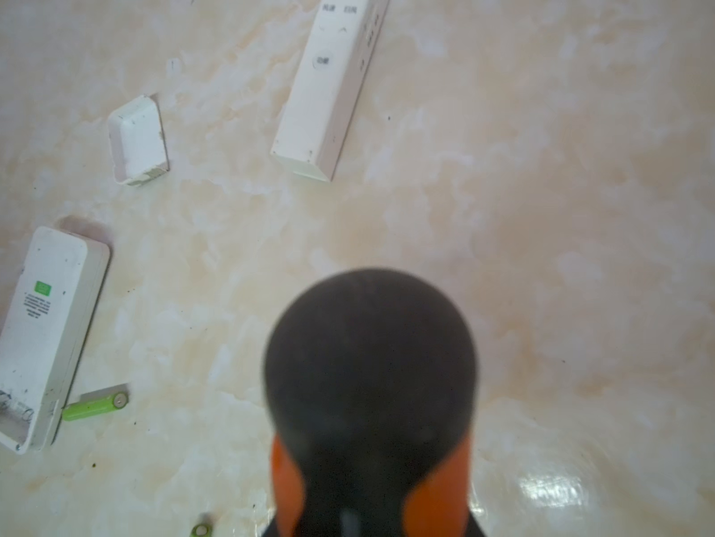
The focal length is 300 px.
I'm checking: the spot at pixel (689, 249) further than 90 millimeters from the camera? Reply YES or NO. YES
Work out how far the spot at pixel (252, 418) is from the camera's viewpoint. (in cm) About 17.8 centimeters from the camera.
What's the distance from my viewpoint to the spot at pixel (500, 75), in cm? 16.3 centimeters or so.
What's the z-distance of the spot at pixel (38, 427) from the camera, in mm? 205 millimeters from the camera.
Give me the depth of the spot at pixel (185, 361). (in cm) 19.5 centimeters.
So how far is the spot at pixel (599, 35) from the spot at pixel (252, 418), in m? ~0.273 meters
